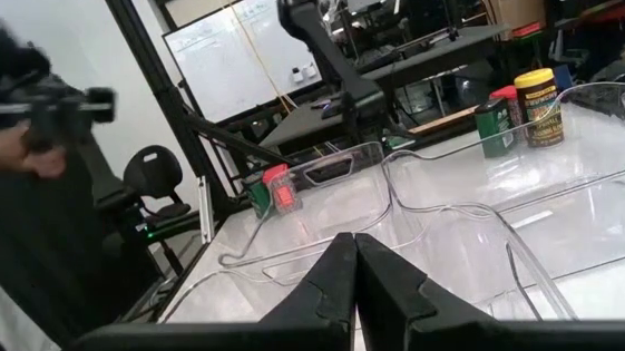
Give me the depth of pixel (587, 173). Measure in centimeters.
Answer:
42 centimeters
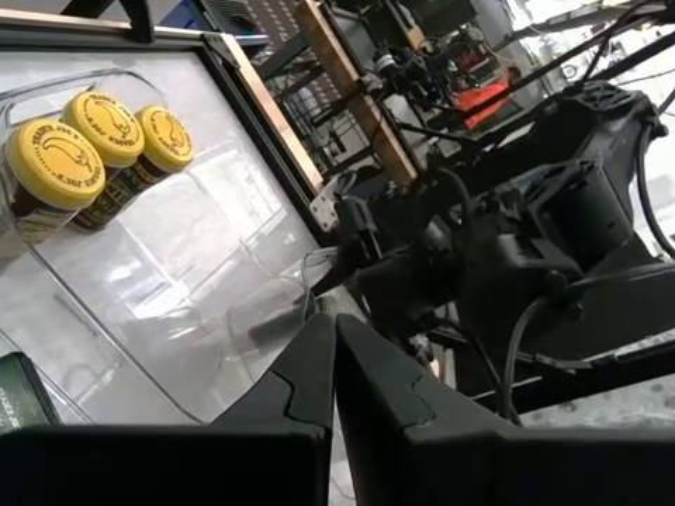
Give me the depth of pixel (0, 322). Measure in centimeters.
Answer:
26 centimeters
